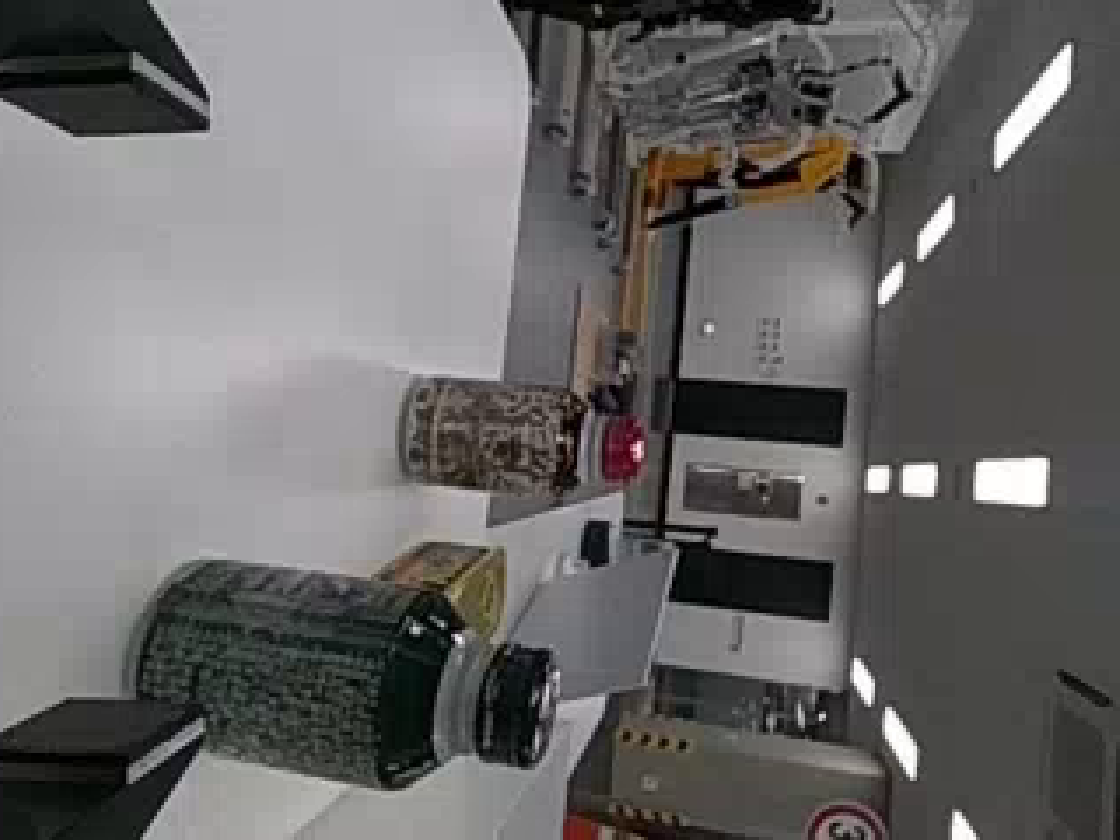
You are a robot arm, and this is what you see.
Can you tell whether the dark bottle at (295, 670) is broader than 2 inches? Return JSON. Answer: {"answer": true}
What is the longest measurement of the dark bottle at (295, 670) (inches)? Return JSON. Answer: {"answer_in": 5.4}
